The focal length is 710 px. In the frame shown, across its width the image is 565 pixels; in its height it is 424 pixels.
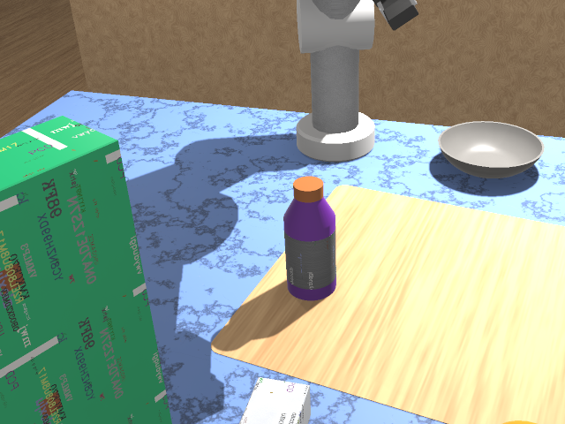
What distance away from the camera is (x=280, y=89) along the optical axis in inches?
47.91

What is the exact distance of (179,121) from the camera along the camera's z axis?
1145 mm

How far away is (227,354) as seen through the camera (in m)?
0.678

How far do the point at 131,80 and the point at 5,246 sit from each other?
3.125 ft

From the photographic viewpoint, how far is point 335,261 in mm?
735

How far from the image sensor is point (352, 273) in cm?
77.7

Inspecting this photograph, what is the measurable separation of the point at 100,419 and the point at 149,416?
49mm

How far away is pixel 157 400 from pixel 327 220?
25.1 cm

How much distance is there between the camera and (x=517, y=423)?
1.684ft

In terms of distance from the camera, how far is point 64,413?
1.553 ft

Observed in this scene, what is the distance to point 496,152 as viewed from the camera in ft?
3.259

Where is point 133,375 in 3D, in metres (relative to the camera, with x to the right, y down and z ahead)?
(-0.107, 0.118, 0.511)

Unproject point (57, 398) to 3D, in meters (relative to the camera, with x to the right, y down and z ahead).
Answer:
(-0.146, 0.122, 0.464)

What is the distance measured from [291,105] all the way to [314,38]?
0.312 meters

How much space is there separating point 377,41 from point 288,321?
1.878 ft

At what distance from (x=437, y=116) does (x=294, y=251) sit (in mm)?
535

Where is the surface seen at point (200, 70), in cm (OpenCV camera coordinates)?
(-14.4, -24.9, 124.8)

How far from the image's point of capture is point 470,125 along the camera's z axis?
39.61 inches

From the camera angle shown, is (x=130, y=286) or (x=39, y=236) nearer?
(x=39, y=236)
